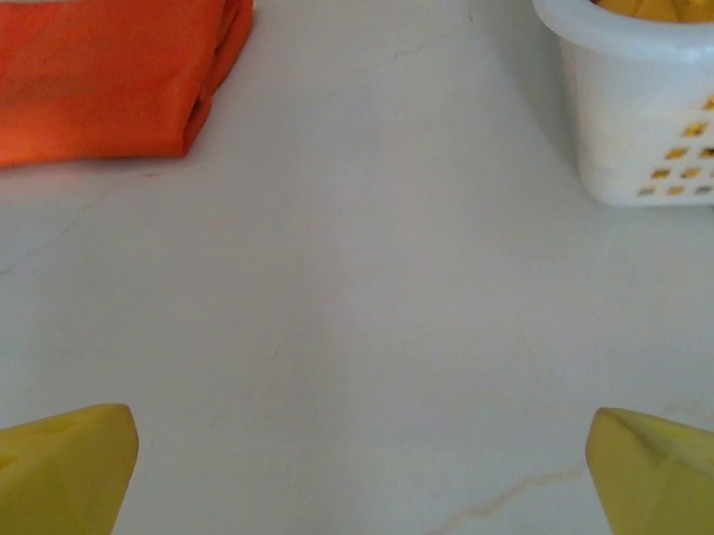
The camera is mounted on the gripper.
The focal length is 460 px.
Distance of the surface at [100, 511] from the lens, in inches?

3.3

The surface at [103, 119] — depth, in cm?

29.4

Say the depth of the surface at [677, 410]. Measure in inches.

6.3

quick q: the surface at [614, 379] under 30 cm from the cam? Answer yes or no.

Yes

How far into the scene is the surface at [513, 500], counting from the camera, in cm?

15.2

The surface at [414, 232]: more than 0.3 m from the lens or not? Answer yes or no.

No

